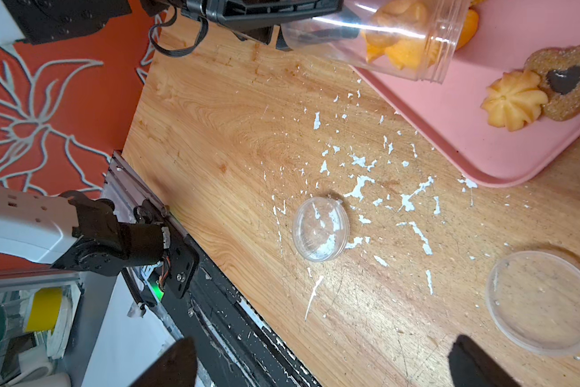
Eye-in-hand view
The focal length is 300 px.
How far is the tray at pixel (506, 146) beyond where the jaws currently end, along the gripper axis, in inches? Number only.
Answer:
6.4
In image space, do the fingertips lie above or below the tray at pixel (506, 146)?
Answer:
below
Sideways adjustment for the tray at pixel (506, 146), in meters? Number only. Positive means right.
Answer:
0.144
